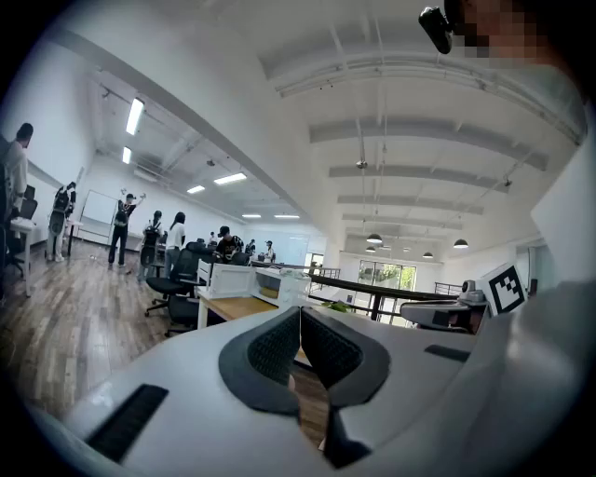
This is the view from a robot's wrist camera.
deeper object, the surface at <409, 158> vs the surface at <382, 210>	The surface at <382, 210>
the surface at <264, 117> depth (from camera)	1.49 m
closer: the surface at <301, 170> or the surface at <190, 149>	The surface at <301, 170>
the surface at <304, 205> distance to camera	2.80 m
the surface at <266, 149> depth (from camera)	1.65 m
